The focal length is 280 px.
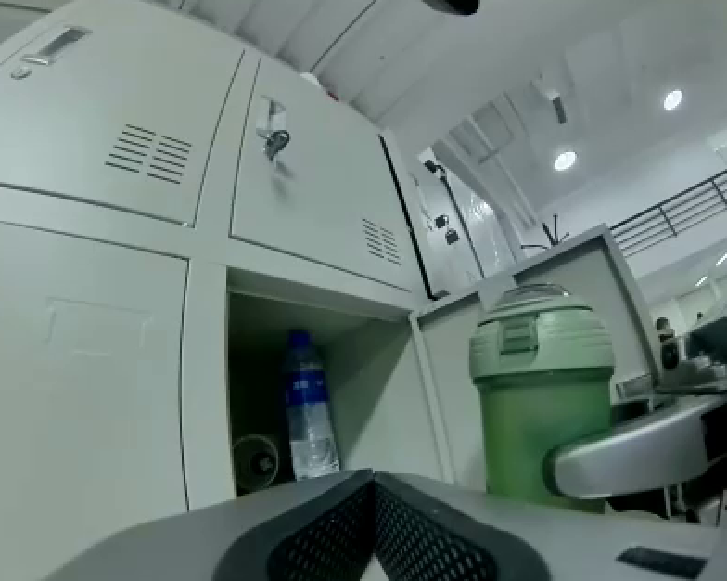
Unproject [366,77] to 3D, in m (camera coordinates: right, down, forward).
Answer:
(0.005, -1.162, 1.370)

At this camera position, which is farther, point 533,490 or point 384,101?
point 384,101

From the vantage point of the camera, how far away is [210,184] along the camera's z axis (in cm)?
23.6

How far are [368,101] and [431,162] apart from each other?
1.041m

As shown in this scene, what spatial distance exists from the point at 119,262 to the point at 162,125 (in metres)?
0.159

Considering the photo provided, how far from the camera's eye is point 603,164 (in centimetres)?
385.3

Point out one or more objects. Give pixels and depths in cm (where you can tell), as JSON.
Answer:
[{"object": "clear water bottle", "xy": [308, 409]}, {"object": "cup", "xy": [538, 413], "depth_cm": 11.1}]

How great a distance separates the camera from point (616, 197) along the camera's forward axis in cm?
374.9

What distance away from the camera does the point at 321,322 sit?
1.365 ft

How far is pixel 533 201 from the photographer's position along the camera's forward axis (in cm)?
514.4

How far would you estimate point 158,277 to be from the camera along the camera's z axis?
0.563 feet

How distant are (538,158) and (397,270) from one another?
554.6 cm

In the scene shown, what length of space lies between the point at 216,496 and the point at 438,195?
27.95 inches

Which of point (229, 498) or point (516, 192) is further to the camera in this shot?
point (516, 192)

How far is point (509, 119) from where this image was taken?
12.567 ft

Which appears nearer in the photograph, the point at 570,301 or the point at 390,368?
the point at 570,301

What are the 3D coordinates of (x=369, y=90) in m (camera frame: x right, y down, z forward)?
(0.027, -1.127, 1.438)

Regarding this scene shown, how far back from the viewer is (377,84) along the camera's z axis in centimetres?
141.1
